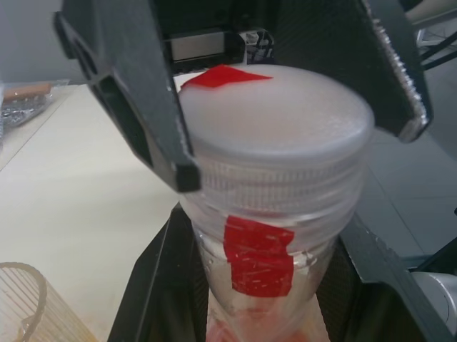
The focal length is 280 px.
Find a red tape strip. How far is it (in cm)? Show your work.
Pixel: (259, 259)
Edges: (226, 254), (292, 261)
Apparent size = √((292 - 226)² + (261 - 254)²) = 66 px
True size ≈ 1.3 cm
Depth = focal length · true size / apparent size = 280 · 1.3 / 66 = 5.5 cm
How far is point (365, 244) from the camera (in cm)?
6.3
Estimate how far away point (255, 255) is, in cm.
5.4
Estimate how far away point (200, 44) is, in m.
0.100
